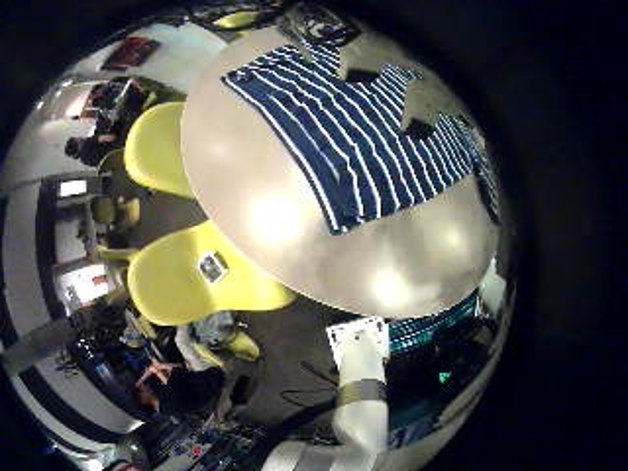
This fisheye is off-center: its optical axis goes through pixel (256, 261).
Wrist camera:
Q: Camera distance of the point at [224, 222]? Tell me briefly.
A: That's 291 millimetres.
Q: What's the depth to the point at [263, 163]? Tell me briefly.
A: It's 224 millimetres away.
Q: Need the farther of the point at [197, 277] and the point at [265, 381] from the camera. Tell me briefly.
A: My answer is the point at [265, 381].
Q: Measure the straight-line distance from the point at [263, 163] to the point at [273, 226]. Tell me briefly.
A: Somewhere around 112 millimetres.
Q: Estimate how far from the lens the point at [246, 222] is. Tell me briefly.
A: Maybe 268 millimetres.
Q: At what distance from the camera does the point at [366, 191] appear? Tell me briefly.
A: Somewhere near 160 millimetres.
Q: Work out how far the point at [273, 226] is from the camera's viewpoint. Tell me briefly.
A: 245 millimetres from the camera.
